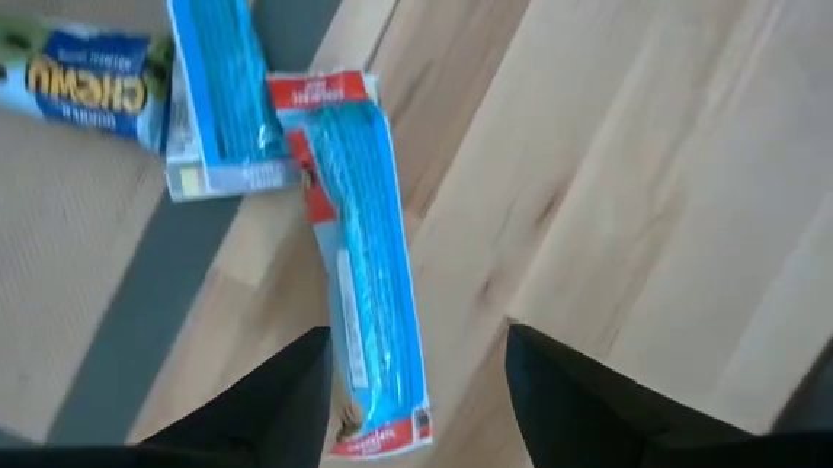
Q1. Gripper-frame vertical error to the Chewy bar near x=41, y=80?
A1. up: 0.058 meters

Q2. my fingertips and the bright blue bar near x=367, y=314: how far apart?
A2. 0.045 meters

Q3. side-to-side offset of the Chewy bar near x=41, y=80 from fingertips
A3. left: 0.115 meters

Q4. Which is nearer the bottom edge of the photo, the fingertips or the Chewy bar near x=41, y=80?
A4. the fingertips

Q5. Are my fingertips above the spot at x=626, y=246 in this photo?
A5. no

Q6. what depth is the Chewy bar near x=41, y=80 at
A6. 0.146 meters

